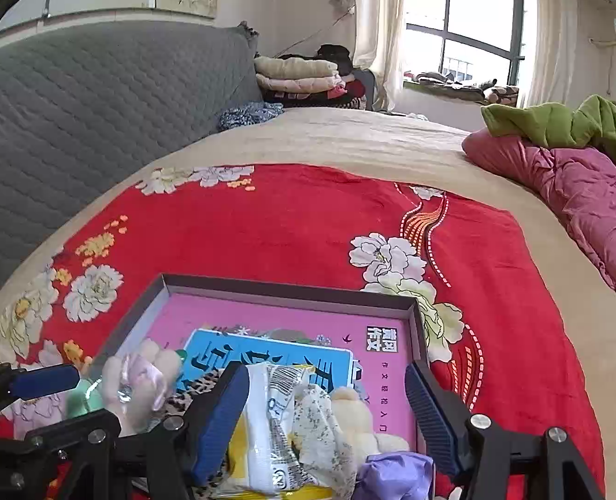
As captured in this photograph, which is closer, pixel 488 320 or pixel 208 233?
pixel 488 320

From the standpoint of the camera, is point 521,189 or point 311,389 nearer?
point 311,389

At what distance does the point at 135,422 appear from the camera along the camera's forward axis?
14.8 cm

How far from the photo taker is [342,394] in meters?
0.178

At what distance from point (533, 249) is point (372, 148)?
578 millimetres

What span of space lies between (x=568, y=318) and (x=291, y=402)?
413 mm

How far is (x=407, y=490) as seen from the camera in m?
0.112

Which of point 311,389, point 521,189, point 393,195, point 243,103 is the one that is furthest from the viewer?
point 243,103

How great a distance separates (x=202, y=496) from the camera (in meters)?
0.118

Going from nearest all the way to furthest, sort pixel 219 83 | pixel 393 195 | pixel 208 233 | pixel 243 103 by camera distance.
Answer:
pixel 208 233 < pixel 393 195 < pixel 219 83 < pixel 243 103

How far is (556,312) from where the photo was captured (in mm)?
282

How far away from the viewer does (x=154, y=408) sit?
0.516 ft

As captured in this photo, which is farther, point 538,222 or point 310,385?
point 538,222

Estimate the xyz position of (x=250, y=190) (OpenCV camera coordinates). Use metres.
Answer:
(-0.110, -0.115, 0.530)

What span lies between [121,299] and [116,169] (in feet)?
1.932

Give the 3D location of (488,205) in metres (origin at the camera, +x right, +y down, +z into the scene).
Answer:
(0.373, -0.108, 0.508)

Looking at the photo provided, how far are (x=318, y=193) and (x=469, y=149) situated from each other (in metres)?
0.679

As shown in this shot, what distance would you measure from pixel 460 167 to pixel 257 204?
64.6cm

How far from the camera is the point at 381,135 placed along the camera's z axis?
3.384ft

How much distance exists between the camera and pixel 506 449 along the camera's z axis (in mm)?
49

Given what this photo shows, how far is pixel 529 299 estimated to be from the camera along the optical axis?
30.3 centimetres

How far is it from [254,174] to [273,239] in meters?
0.237

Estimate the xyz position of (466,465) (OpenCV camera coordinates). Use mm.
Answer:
(43, 58, 52)
